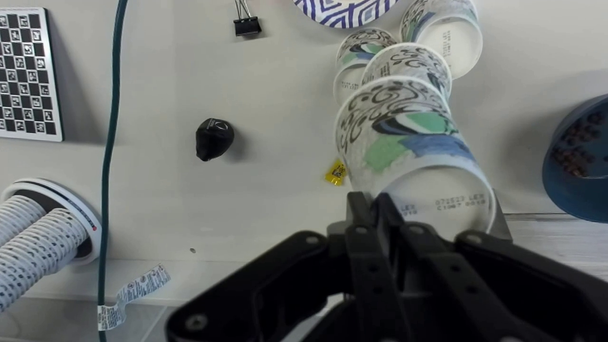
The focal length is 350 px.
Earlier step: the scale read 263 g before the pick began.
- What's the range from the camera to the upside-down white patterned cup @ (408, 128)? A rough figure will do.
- about 18 centimeters
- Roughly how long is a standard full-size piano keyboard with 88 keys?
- A standard 88-key piano keyboard is a little over 1.2 metres long.
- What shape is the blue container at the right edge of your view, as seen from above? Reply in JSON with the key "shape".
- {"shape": "round"}
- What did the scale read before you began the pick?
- The scale read 263 g.
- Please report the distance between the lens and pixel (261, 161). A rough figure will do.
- about 58 centimeters
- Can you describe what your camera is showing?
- Your black gripper is near several patterned paper cups on a pale surface, with a checkered marker board, a green cable, a binder clip and a blue container around them.
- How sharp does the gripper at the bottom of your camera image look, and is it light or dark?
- Dark and slightly blurry
